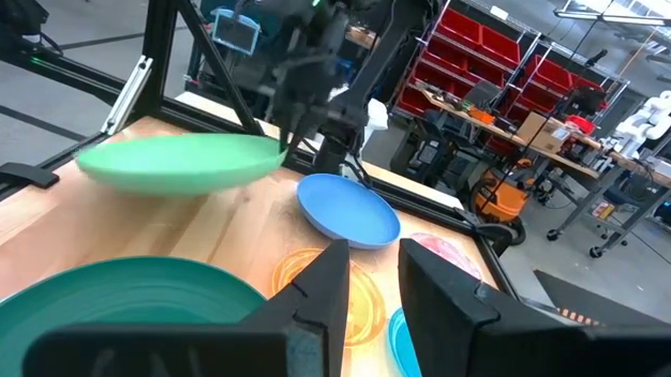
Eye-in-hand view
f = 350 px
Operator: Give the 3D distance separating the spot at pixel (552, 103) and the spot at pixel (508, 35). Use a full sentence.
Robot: The 3D distance between the spot at pixel (552, 103) and the spot at pixel (508, 35) comes to 1.04 meters.
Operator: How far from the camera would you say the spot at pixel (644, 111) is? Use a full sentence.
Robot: The z-distance from the camera to the spot at pixel (644, 111) is 2.93 meters.
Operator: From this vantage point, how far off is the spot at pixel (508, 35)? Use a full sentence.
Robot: The distance from the camera to the spot at pixel (508, 35) comes out to 4.20 meters.
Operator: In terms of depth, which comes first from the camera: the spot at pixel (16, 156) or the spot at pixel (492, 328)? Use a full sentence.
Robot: The nearer to the camera, of the spot at pixel (16, 156) and the spot at pixel (492, 328), is the spot at pixel (492, 328).
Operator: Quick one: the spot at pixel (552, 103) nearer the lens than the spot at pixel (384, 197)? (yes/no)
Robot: No.
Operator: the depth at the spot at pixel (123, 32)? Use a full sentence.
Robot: The range from the camera to the spot at pixel (123, 32) is 3.41 meters.
